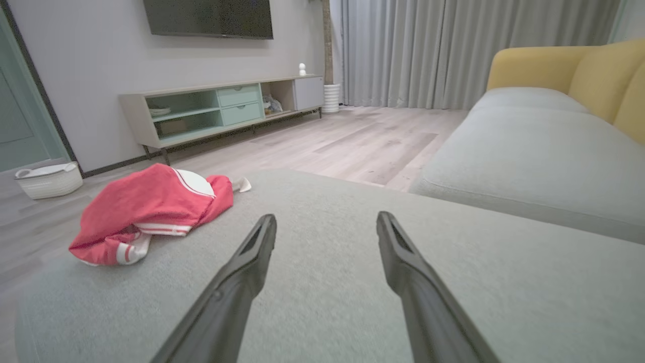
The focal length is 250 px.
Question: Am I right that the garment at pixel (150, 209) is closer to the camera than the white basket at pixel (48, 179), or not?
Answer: Yes.

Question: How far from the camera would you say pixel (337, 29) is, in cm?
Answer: 360.8 centimetres.

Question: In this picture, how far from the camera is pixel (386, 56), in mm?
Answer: 3437 millimetres.

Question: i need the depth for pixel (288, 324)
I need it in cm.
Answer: 21.0 centimetres.

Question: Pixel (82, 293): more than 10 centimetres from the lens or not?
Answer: Yes.

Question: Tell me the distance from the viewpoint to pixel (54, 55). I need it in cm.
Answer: 139.5 centimetres.

